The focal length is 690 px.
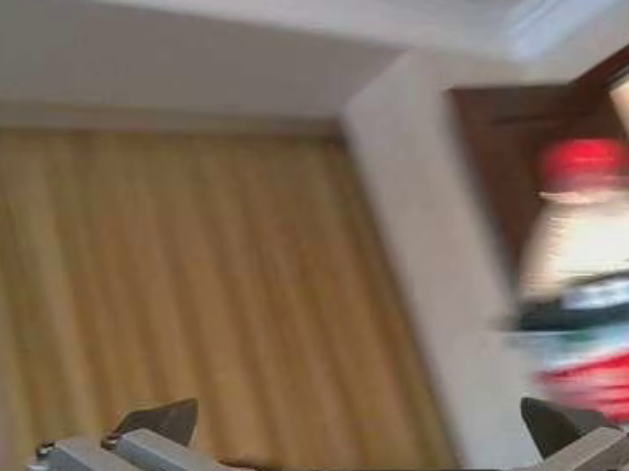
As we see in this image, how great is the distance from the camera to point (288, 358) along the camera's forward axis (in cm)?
208.9

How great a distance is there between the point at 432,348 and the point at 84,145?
4.109ft

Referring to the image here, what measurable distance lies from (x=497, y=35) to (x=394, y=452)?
148.6cm

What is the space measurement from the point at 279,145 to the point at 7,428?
131.0cm

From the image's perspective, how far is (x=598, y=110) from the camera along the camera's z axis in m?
2.229

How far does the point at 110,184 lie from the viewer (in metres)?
2.041

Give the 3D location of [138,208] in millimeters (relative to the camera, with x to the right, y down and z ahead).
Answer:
(-524, -80, 2054)

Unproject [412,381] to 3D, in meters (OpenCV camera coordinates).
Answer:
(0.322, 0.480, 2.238)

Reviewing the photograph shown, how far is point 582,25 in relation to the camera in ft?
7.628

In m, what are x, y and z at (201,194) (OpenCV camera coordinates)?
(-0.362, -0.130, 2.207)

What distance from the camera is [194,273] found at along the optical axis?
6.758 ft

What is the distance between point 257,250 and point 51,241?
63.6 cm

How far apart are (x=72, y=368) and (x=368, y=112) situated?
1.250m

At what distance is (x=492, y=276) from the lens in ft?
6.419

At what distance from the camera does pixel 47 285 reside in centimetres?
179.2

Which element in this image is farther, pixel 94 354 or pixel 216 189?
pixel 216 189

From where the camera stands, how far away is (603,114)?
2232mm

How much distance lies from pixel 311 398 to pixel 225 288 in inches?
16.64

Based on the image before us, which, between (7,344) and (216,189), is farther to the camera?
(216,189)

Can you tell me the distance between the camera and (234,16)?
176.2cm
